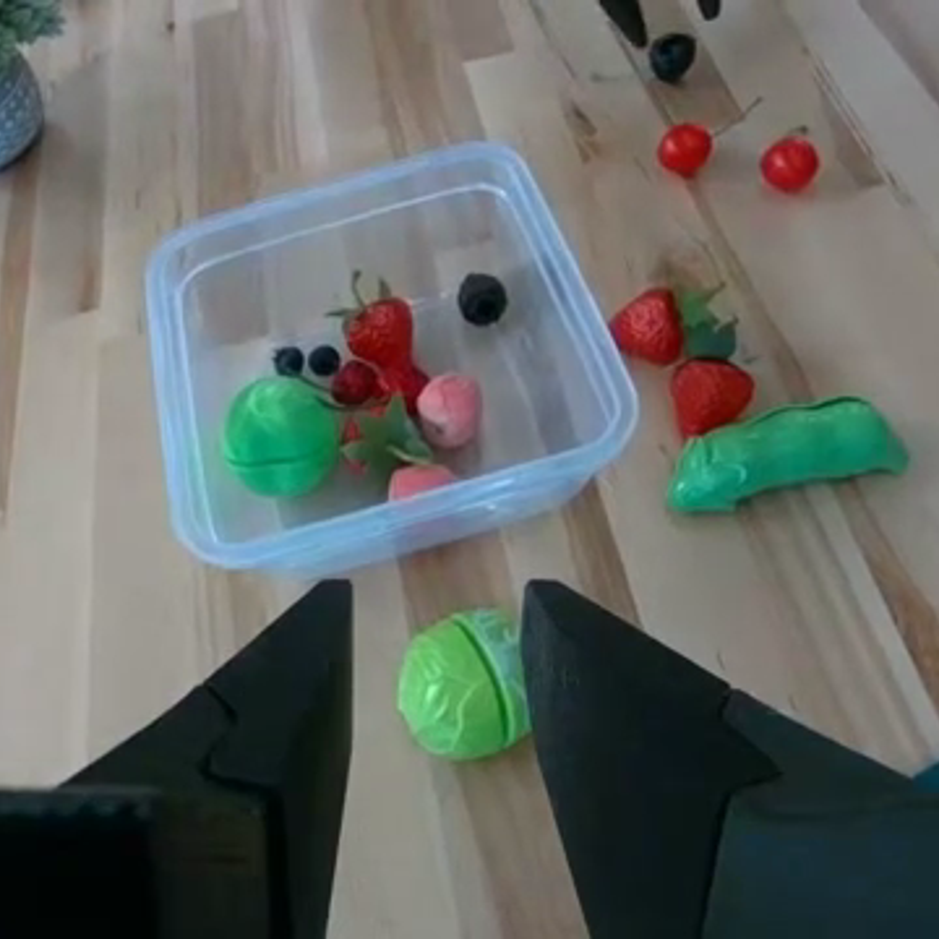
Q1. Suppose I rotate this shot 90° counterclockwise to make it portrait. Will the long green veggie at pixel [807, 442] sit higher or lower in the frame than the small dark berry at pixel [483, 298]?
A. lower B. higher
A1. B

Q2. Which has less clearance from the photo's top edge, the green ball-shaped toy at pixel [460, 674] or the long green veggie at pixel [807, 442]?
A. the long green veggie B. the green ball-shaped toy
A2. A

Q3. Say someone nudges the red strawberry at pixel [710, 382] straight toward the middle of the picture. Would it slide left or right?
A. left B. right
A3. A

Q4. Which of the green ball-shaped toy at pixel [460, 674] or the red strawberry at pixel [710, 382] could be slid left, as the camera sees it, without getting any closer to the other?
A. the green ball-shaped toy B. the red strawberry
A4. A

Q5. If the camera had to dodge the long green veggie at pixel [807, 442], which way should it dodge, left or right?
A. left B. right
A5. A

